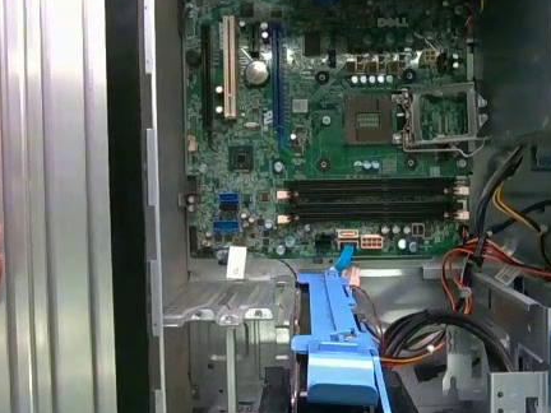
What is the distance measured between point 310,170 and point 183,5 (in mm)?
181

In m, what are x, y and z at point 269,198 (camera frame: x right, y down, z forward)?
(-0.004, -0.007, 0.438)

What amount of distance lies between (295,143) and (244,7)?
0.410 feet

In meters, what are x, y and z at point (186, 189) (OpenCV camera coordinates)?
(-0.075, -0.015, 0.436)

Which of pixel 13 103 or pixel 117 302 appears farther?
pixel 13 103

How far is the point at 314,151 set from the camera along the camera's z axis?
43.4 cm

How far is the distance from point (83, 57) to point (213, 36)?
0.410ft

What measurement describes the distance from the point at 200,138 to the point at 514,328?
28.7 centimetres

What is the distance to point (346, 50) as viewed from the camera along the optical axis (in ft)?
1.401

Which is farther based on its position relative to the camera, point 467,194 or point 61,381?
point 61,381

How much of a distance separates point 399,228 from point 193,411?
243 mm

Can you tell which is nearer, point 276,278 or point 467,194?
point 467,194

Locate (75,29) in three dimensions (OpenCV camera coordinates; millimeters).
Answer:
(-181, -161, 462)

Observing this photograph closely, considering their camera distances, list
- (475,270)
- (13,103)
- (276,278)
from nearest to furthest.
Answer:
1. (475,270)
2. (276,278)
3. (13,103)

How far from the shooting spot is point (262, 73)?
1.403 ft

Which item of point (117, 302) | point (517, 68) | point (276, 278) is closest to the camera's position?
point (117, 302)

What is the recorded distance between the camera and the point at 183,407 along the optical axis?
41.7 cm

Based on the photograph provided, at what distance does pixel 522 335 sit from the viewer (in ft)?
1.058

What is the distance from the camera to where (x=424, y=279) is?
0.442 m

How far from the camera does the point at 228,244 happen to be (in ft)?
1.447

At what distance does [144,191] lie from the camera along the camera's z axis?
0.290 m

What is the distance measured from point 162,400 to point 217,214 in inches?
7.00

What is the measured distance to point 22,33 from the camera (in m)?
0.469
